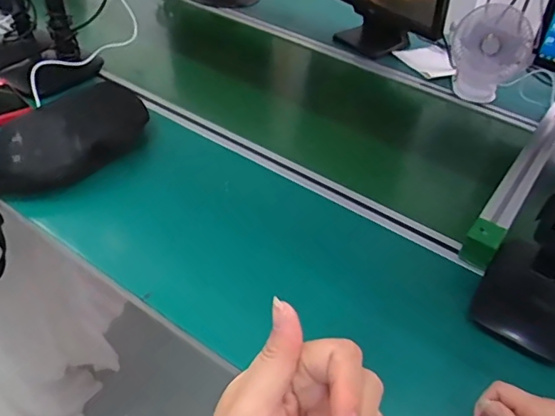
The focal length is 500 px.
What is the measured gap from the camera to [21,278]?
1072 millimetres

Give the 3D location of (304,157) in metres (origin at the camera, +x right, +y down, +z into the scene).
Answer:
(0.059, -0.110, 1.079)

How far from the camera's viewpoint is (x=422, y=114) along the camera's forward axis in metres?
1.119

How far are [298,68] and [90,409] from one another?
3.297 ft

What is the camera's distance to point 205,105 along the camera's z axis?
4.803 feet

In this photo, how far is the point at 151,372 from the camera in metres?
1.267

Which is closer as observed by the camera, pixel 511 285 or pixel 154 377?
pixel 511 285

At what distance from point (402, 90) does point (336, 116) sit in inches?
11.03

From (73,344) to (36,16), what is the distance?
76.4cm

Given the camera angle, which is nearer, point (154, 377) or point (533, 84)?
point (533, 84)

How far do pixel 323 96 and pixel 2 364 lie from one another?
954mm

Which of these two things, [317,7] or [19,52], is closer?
[19,52]

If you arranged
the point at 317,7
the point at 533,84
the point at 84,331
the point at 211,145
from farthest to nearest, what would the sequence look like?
the point at 317,7
the point at 84,331
the point at 533,84
the point at 211,145

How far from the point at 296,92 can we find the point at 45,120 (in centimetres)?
81.1

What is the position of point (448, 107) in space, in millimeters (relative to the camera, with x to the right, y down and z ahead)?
(362, -212, 1043)

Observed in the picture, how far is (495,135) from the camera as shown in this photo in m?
1.038

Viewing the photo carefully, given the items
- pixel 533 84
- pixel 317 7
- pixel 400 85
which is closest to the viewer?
pixel 533 84

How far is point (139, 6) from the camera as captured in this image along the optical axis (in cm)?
151.2

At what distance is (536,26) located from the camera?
2.814ft

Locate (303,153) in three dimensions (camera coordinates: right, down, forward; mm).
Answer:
(57, -117, 1075)

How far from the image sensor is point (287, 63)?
53.74 inches

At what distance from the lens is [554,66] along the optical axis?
90.1cm

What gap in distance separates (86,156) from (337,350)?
0.583 metres
